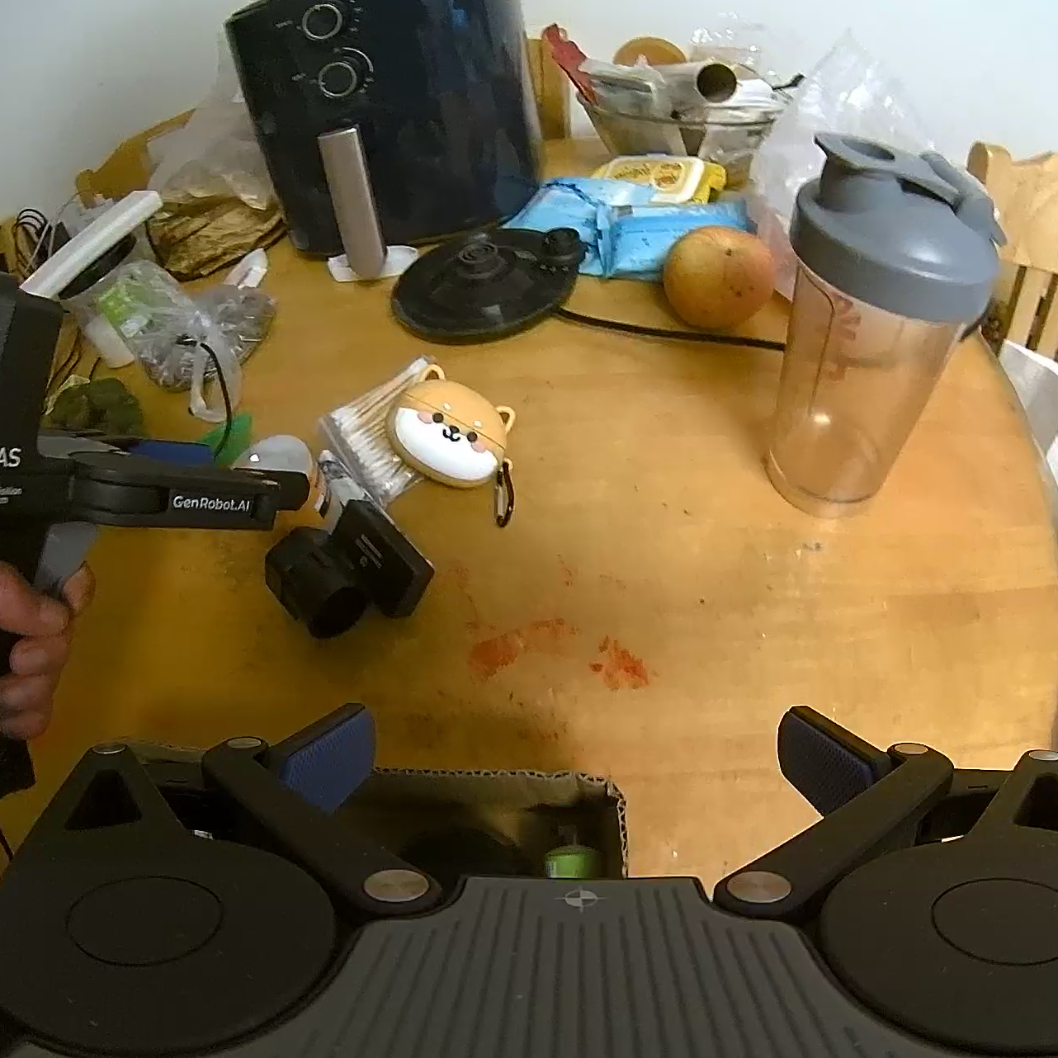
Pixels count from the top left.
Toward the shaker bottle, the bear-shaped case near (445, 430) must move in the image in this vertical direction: up.
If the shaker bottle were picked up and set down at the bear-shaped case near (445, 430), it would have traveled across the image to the left.
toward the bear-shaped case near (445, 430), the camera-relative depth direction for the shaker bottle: farther
